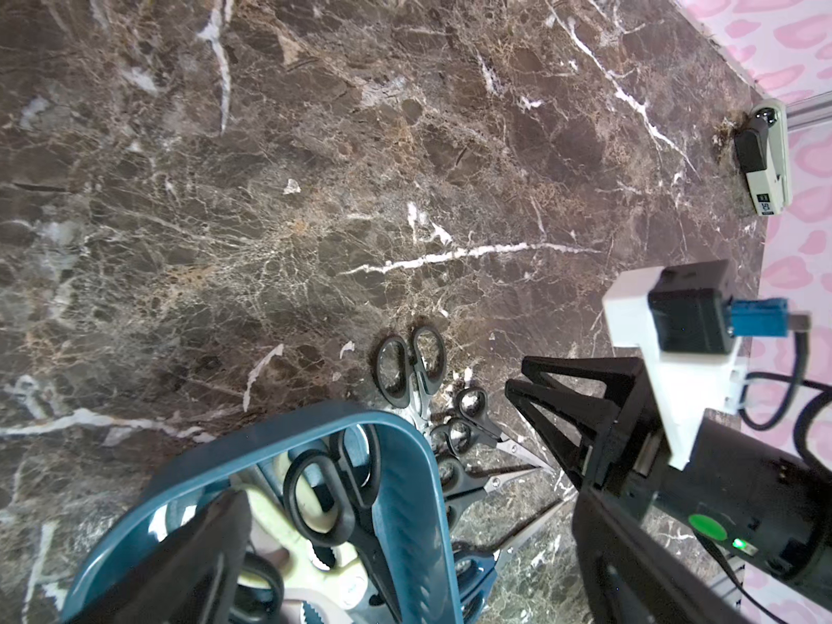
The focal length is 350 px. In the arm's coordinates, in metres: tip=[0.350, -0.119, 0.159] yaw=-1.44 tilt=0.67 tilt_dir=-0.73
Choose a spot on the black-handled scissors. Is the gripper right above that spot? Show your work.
Black-handled scissors: pixel (412, 367)
Where the gripper would land: (319, 415)
Gap right in the picture ≈ 0.085 m
Gap up in the picture ≈ 0.003 m
Picture right, in the arm's axes = (cos(yaw), sin(yaw)) = (cos(-1.44), sin(-1.44)) = (0.130, -0.991)
Picture up, in the arm's axes = (-sin(yaw), cos(yaw)) = (0.991, 0.130)
Move = gap right × picture right + gap up × picture up = 0.085 × (0.130, -0.991) + 0.003 × (0.991, 0.130) = (0.014, -0.084) m
Goal = tip + move = (0.350, -0.119) + (0.014, -0.084) = (0.364, -0.203) m
Distance to move = √(0.014² + (-0.084)²) = 0.085 m
Lined up (within 0.02 m)? 0.085 ≥ 0.02, so no
